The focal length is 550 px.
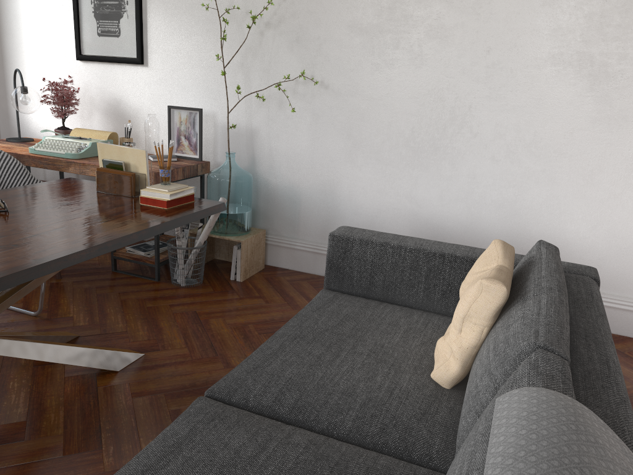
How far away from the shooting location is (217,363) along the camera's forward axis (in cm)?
270

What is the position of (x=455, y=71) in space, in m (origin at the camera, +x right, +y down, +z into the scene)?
(0.85, -1.09, 3.34)

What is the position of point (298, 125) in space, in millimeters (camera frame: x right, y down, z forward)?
(-127, -860, 3814)

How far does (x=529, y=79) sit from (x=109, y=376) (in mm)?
2790

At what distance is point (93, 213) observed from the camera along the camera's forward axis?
7.76 feet

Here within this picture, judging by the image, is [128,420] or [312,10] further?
[312,10]

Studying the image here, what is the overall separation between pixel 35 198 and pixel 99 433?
3.74 ft

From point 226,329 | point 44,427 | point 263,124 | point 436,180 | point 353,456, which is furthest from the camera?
point 263,124

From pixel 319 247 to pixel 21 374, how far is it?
6.87 feet

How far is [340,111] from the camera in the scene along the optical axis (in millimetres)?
3675

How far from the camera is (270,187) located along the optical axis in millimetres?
4016

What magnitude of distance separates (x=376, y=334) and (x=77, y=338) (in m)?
1.61

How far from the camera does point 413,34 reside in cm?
338

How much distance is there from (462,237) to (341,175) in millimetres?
918

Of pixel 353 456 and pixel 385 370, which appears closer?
pixel 353 456

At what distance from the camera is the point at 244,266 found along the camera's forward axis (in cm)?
378

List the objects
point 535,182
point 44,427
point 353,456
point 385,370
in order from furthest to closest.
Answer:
point 535,182 > point 44,427 > point 385,370 > point 353,456

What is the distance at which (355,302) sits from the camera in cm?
256

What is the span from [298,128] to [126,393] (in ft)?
7.10

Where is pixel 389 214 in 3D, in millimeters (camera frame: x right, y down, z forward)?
(494, -235, 3730)

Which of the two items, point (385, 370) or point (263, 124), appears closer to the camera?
point (385, 370)

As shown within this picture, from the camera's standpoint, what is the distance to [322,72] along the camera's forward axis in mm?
3651

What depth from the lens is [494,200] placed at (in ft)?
11.3
